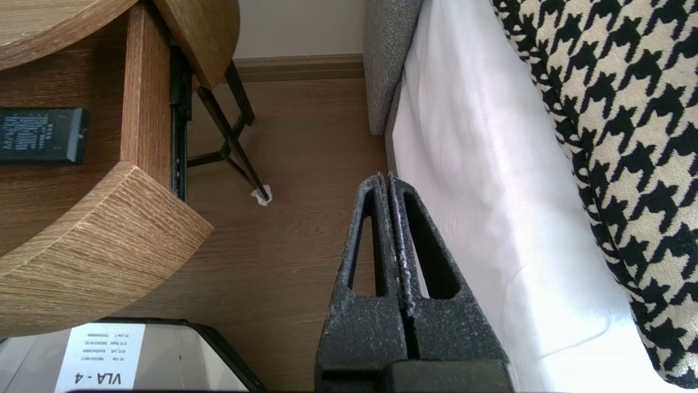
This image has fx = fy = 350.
Q: closer one? the surface at (113, 352) / the surface at (299, 148)
A: the surface at (113, 352)
Q: Let me know the depth of the surface at (125, 338). [centimetres]
A: 54.5 cm
Q: Is the surface at (13, 238) out past 65 cm from the camera?
A: no
Q: how much behind the surface at (416, 41) is the surface at (233, 300)
[centimetres]
A: 47.1 cm
Q: Please verify whether the lens is less than 100 cm from the surface at (213, 358).
A: yes
Q: What is the direct line distance between the surface at (233, 300) and the surface at (13, 238) in centimetres?
A: 56.5 cm
